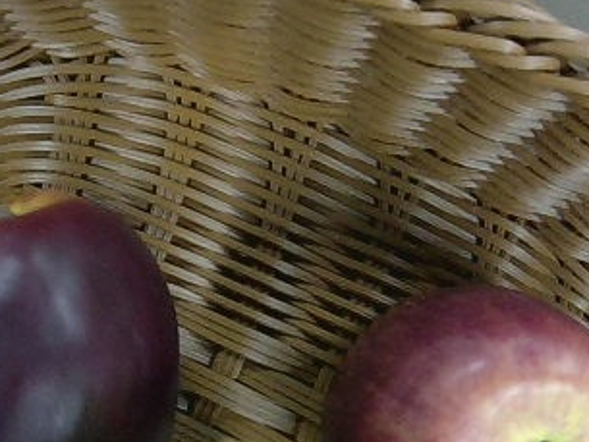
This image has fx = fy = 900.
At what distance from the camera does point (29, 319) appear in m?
0.185
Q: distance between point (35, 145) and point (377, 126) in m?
0.098
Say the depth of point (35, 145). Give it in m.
0.255
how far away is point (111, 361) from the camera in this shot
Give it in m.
0.192
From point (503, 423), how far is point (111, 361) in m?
0.091
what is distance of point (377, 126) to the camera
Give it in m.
0.256
